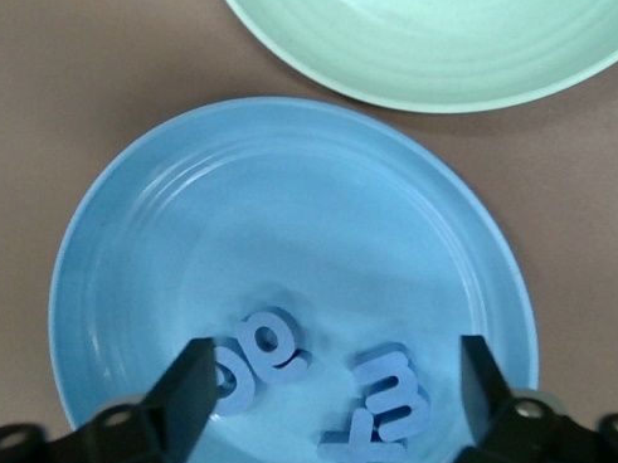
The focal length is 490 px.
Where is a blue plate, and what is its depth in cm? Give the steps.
Location: (193, 209)
Edge pixels: (50, 284), (524, 284)
Span in the image = 524 - 50 = 474 px
True span ≈ 19.2 cm
Depth = focal length × true span / span in the image = 490 × 19.2 / 474 = 19.8 cm
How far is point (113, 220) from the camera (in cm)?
20.9
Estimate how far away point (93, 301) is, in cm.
21.4
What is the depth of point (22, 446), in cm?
9.7
